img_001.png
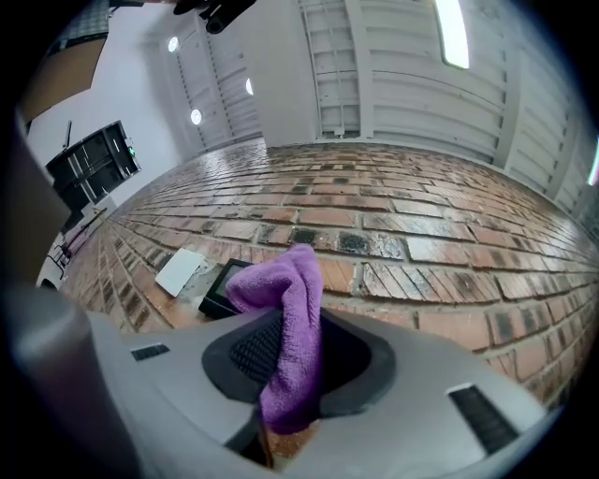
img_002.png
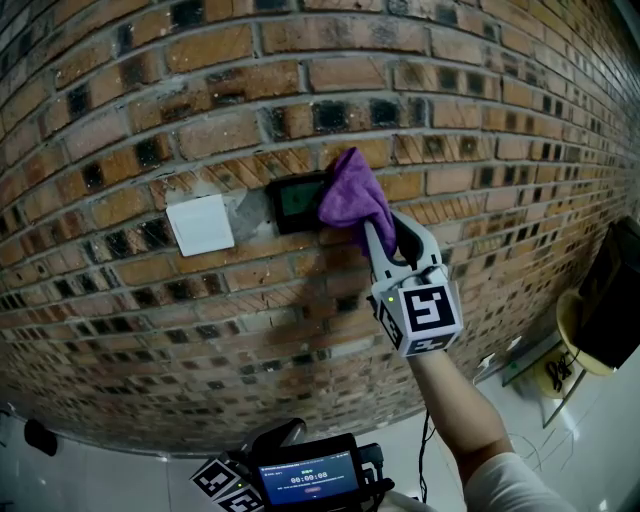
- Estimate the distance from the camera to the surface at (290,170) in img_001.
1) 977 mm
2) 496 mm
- 2)
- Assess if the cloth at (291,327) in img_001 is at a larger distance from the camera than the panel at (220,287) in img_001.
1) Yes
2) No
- 2)
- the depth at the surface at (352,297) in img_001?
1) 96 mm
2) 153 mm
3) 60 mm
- 2)
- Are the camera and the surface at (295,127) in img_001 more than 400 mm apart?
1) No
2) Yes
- 2)
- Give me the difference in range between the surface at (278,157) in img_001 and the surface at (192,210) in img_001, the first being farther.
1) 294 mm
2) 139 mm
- 1)
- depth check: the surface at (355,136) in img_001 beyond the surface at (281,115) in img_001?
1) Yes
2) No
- 1)
